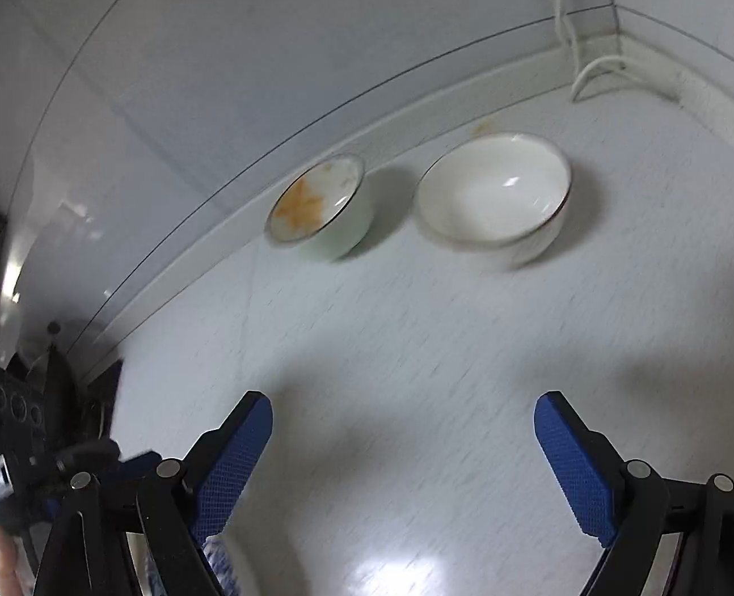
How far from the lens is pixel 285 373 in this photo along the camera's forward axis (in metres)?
0.322

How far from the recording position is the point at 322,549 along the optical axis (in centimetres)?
21.3

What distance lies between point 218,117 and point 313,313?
26.5 cm

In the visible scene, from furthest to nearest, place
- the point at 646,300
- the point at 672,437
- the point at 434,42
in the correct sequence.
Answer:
the point at 434,42 > the point at 646,300 > the point at 672,437

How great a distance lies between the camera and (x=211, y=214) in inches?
18.04

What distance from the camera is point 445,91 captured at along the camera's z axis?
350 millimetres

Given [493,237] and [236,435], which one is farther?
[493,237]

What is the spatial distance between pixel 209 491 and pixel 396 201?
0.347 metres

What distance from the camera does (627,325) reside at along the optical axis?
0.190 meters

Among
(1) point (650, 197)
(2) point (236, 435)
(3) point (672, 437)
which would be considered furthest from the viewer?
(1) point (650, 197)

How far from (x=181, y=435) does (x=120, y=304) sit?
38.7 cm

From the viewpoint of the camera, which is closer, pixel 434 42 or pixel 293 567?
pixel 293 567

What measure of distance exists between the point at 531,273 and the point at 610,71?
0.330 meters

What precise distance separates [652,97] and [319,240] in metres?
0.448

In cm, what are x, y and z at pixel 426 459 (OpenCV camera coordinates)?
(3.9, 11.2, 21.8)

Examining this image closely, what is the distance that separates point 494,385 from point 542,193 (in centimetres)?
16.8

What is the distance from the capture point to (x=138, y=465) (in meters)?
0.182

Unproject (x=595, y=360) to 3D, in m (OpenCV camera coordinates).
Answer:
(0.152, 0.042, 0.192)

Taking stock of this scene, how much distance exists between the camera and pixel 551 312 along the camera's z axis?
0.226m

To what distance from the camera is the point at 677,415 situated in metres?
0.142

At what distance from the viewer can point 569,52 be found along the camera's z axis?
11.54 inches

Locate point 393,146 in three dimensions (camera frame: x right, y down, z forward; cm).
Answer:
(3.1, -18.6, 39.6)
